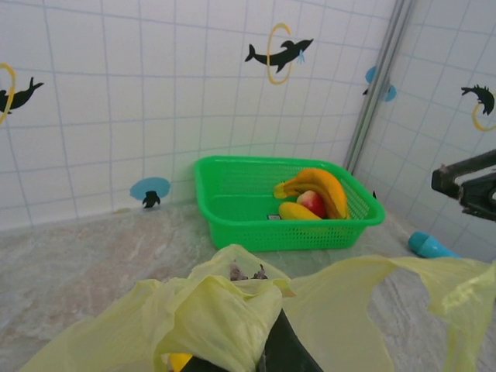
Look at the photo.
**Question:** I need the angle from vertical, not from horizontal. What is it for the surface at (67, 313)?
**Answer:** 90°

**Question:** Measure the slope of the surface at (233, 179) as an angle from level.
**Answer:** 79°

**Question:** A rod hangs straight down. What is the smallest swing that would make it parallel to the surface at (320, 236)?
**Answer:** 17°

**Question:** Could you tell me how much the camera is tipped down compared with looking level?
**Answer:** 29°

